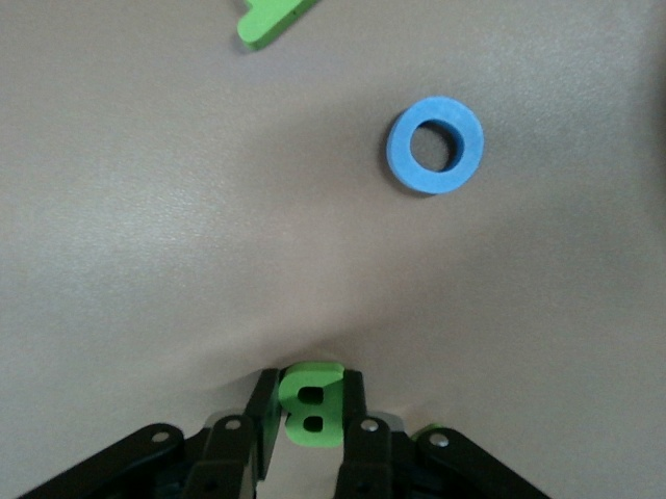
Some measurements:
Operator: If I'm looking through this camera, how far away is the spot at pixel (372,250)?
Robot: 15.1cm
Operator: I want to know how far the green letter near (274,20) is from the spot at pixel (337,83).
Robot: 2.8cm
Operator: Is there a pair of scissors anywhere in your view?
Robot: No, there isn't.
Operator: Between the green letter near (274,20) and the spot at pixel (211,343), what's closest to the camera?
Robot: The green letter near (274,20)
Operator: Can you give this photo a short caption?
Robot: A robot gripper works above a plain greyish surface with brightly coloured foam-like shapes on it.
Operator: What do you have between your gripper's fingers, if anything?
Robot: A green piece shaped like a letter B or number 8 is between my black fingers.
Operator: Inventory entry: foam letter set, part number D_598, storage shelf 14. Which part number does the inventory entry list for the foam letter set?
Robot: The part number listed is D_598.
